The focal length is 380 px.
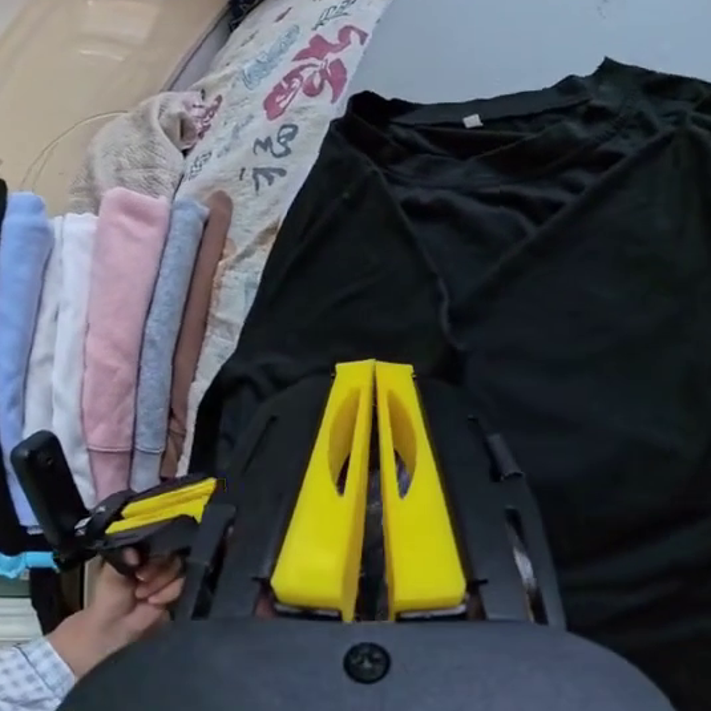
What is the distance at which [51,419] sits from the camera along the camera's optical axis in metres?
0.474

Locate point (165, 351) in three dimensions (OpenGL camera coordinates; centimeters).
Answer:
(-32.1, 0.9, -59.2)

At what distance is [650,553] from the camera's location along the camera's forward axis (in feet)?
0.574

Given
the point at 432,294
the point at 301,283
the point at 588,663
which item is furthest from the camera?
the point at 301,283

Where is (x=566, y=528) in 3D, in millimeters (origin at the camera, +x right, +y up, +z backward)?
(143, -115, -213)

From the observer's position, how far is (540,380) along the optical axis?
0.252 meters

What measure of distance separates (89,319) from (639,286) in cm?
70.0

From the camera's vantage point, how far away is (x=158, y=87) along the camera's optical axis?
1217mm

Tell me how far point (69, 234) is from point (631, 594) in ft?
2.716

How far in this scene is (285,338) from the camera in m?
0.420

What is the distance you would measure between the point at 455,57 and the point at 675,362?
448mm

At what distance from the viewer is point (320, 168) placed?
431 millimetres

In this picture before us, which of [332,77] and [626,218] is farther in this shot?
[332,77]

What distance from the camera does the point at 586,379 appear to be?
0.232 m

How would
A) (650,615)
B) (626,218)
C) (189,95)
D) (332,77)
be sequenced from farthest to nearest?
(189,95) → (332,77) → (626,218) → (650,615)

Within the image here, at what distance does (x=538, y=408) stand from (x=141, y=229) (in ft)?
2.096

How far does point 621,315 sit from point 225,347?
544 mm

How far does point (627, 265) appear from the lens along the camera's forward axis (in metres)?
0.226

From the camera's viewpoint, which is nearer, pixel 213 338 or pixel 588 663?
pixel 588 663

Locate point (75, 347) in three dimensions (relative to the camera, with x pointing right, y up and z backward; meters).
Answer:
(-0.452, 0.018, -0.511)

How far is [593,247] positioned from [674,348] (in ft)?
0.311

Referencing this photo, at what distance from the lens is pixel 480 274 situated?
299 millimetres

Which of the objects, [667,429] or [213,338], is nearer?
[667,429]
